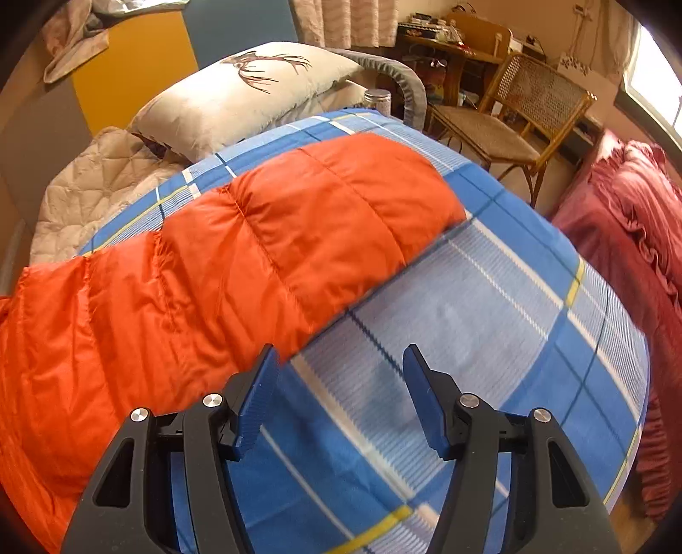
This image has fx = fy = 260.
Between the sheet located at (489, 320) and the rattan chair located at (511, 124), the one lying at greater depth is the rattan chair.
